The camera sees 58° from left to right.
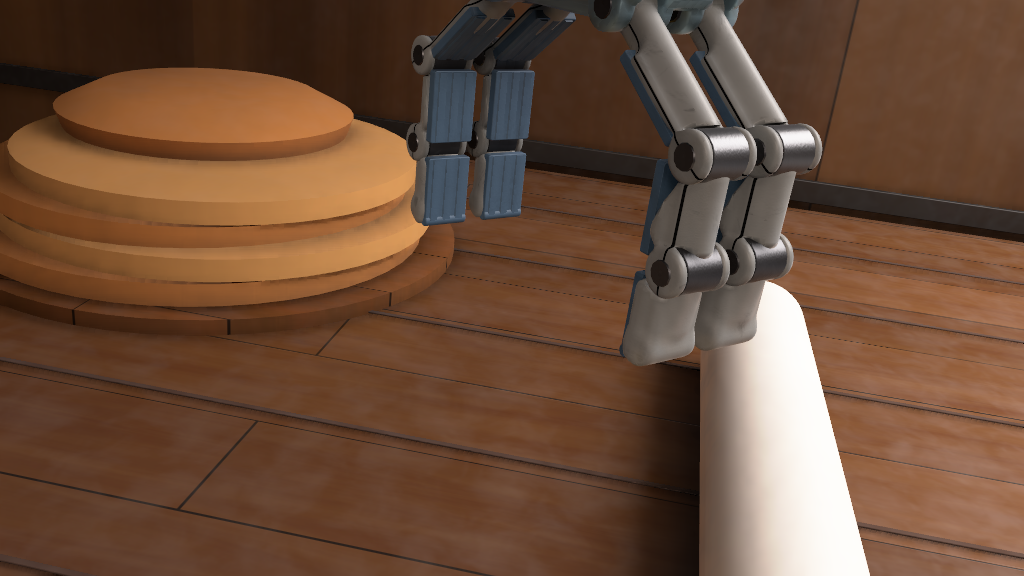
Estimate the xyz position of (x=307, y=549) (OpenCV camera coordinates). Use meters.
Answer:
(-0.151, 0.193, 0.688)

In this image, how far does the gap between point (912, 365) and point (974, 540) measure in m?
0.348

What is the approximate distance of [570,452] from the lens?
0.848 meters

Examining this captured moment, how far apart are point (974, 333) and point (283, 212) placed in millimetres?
879

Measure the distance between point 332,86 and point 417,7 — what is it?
228 millimetres

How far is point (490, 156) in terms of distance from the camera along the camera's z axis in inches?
14.99

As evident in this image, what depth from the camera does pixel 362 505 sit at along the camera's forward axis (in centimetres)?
74.4

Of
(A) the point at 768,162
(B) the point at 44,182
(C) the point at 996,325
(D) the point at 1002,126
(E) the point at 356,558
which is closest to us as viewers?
(A) the point at 768,162

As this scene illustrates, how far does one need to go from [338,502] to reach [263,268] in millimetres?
354

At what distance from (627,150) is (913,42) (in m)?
0.511

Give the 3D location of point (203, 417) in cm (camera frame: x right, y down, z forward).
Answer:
(-27.8, 11.7, 83.9)

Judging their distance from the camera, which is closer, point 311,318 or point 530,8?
point 530,8

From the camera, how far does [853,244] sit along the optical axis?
4.973 feet

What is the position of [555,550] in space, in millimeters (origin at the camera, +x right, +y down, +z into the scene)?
(33, 202, 716)

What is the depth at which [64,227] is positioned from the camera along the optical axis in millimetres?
998

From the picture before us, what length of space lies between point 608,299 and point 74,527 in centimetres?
69.5

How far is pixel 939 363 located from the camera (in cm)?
111.4

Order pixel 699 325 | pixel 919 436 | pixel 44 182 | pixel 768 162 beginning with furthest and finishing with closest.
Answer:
pixel 44 182 → pixel 919 436 → pixel 699 325 → pixel 768 162

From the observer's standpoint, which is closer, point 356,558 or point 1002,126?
point 356,558

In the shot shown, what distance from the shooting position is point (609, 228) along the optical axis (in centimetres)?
146.3

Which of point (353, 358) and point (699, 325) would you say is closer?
point (699, 325)

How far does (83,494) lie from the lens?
721 mm

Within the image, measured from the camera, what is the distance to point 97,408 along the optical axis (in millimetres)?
835
